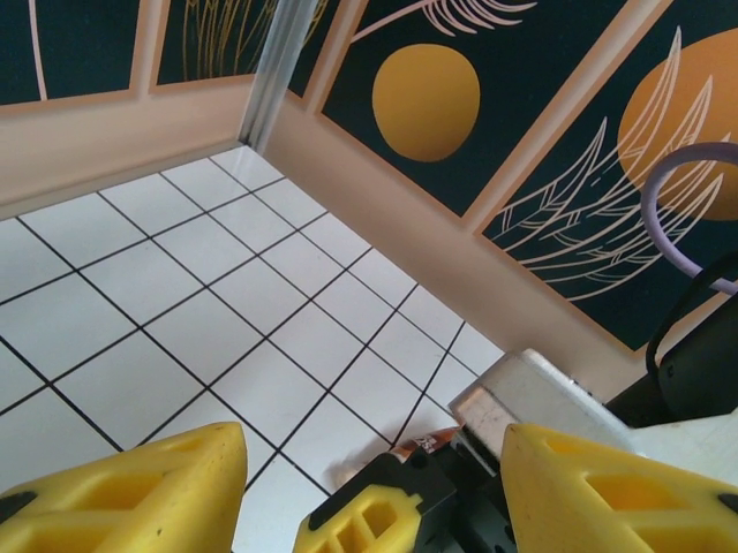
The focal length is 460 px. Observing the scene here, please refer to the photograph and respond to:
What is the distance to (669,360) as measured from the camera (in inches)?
6.92

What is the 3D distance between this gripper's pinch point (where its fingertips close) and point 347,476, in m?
0.43

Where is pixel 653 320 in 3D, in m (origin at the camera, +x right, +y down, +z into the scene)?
(0.437, 0.064, 0.690)

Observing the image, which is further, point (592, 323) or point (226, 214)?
point (592, 323)

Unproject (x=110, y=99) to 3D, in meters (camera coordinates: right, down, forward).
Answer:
(-0.323, -0.226, 0.568)

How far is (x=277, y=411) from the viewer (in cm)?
50.2

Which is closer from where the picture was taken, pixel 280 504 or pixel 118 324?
pixel 280 504

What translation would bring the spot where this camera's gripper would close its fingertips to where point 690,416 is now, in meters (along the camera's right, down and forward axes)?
(0.113, 0.015, 0.066)

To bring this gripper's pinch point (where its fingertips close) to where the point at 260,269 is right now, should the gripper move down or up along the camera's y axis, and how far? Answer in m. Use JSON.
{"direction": "up", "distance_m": 0.048}

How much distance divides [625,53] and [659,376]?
54.1 centimetres

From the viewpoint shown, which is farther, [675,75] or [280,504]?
[675,75]

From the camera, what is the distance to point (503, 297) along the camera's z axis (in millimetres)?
787

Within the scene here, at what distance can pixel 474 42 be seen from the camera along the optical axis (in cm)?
63.8

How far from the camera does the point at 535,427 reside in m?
0.09

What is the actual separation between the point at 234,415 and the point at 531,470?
0.45m

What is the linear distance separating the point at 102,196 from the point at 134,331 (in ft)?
0.71

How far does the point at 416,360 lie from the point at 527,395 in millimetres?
552

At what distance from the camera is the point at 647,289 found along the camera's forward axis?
676mm

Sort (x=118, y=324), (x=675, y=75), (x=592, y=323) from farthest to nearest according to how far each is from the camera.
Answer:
(x=592, y=323) → (x=675, y=75) → (x=118, y=324)

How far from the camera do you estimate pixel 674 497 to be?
6.4 centimetres

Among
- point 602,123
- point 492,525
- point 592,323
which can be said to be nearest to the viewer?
point 492,525

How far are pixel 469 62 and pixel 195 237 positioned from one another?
1.510 feet

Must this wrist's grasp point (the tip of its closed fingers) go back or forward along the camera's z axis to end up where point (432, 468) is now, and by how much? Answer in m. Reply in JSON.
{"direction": "forward", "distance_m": 0.067}

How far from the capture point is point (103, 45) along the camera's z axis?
51.2 centimetres

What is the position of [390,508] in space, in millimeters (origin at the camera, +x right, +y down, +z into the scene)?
(8, 78, 153)

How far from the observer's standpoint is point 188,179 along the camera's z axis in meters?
0.69

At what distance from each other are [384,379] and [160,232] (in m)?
0.35
